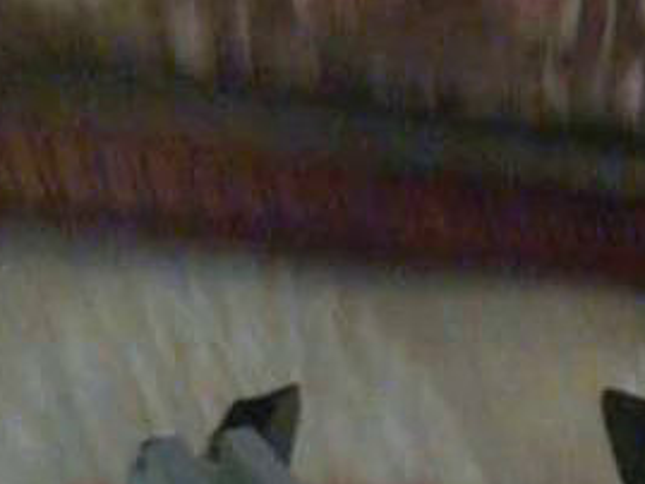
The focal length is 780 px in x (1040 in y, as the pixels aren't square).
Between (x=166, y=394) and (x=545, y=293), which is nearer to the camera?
(x=166, y=394)

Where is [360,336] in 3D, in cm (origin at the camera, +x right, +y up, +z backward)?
(4.8, -8.0, -89.9)

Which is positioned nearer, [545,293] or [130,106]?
[130,106]

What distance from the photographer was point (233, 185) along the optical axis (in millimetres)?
776

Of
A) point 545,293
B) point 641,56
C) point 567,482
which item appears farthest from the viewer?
point 545,293

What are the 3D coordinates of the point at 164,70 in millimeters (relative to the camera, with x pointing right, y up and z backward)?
(-122, 103, -630)

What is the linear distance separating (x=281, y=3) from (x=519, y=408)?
18.29 inches

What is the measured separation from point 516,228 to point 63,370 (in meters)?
0.481

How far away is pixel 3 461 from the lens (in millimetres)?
712

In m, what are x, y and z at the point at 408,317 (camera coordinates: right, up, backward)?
(0.107, -0.067, -0.935)

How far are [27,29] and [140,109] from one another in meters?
0.154

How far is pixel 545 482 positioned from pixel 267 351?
312 mm

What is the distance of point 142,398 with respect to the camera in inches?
30.84

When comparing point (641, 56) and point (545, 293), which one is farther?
point (545, 293)

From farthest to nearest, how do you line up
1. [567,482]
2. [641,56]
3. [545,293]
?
[545,293], [567,482], [641,56]

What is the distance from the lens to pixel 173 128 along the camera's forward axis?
0.744 m

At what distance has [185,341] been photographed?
0.842 meters

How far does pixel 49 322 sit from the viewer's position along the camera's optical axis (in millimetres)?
821

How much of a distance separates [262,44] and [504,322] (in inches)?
19.04

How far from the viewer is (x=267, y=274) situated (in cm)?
93.2

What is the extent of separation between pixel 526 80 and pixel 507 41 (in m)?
0.035

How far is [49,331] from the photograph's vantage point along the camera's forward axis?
2.665 feet

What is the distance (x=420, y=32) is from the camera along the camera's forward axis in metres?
0.641
